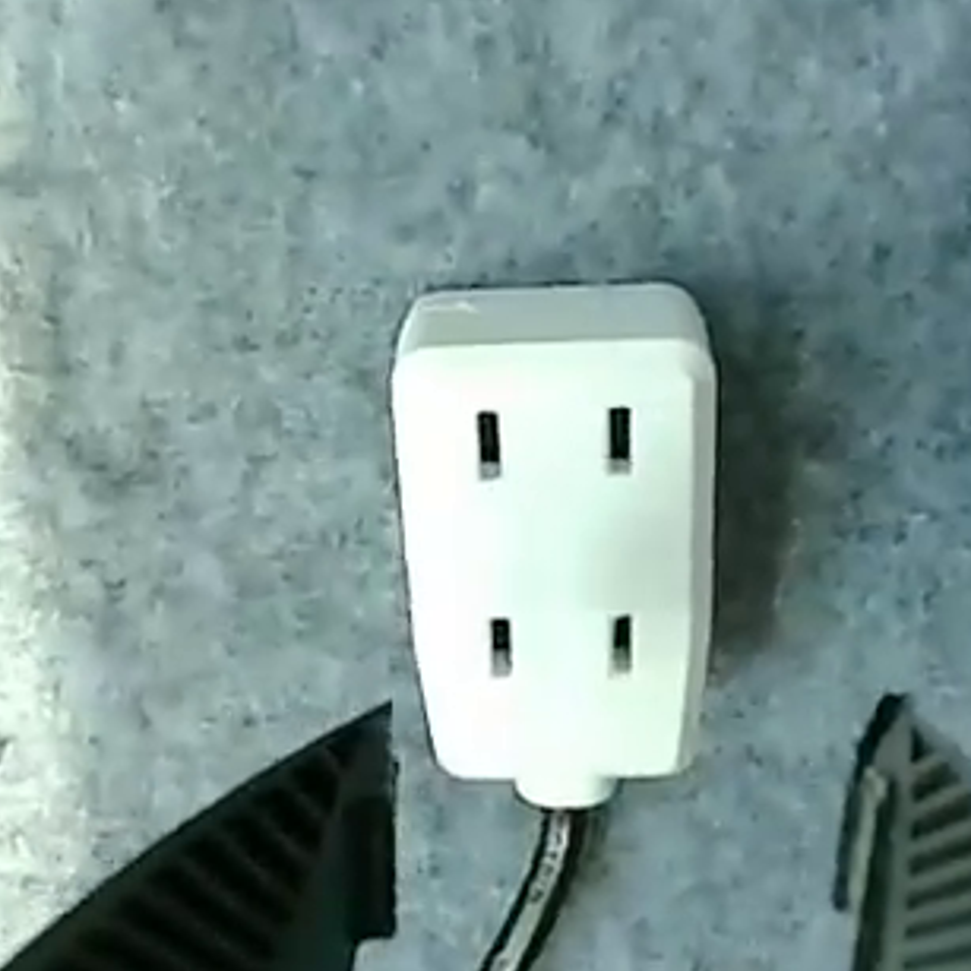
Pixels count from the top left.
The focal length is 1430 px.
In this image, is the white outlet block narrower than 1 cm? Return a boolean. False
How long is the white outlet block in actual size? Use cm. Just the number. 6
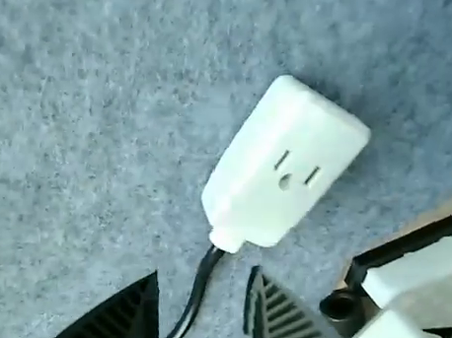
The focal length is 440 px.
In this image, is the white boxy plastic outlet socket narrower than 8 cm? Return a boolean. True
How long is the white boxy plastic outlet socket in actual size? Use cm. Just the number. 6
